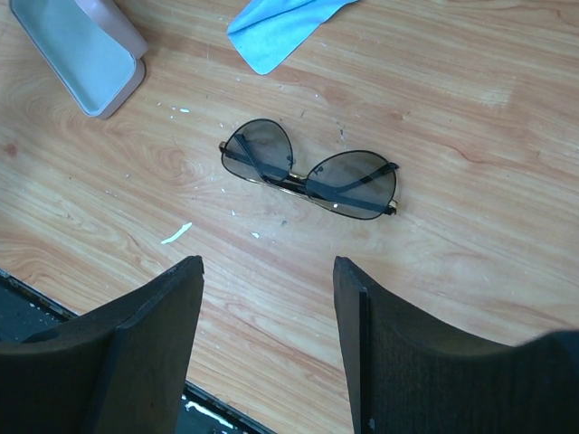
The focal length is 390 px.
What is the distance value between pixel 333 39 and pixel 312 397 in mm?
277

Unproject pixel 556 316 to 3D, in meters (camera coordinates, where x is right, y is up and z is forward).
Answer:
(0.176, -0.065, 0.258)

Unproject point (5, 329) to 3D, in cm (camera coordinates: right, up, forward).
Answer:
(-28.2, -11.2, 37.8)

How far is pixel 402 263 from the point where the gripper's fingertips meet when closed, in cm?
16.3

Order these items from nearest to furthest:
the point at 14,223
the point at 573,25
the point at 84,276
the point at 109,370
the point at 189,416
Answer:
the point at 109,370, the point at 573,25, the point at 189,416, the point at 84,276, the point at 14,223

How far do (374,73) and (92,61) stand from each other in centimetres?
26.1

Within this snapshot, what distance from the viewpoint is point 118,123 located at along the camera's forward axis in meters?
0.352

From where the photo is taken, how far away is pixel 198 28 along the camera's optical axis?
0.333m

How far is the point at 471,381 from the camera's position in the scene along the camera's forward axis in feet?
0.153

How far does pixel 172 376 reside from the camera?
106 mm

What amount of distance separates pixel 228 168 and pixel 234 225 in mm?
49

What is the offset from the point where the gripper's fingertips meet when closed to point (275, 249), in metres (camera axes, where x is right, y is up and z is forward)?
(-0.003, -0.007, 0.160)

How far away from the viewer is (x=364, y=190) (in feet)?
0.946

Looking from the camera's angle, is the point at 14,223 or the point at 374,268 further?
the point at 14,223

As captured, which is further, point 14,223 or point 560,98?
point 14,223

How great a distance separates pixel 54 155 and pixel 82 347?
37.2 centimetres

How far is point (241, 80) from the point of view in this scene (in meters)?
0.321

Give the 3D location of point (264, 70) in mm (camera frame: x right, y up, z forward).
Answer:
(-20, 119, 315)

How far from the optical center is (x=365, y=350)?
0.302 feet

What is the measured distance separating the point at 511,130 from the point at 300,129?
149 millimetres

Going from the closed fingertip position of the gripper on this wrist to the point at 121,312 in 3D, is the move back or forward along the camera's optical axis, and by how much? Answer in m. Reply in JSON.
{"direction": "back", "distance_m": 0.061}

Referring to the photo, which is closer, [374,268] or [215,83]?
[374,268]

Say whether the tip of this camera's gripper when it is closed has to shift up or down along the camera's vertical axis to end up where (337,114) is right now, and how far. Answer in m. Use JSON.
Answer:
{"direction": "up", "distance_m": 0.098}

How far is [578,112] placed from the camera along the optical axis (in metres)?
0.258

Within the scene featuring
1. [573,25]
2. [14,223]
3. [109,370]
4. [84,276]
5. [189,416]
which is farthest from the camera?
[14,223]

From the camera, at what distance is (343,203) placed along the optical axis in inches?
11.47

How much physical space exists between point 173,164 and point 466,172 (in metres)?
0.234
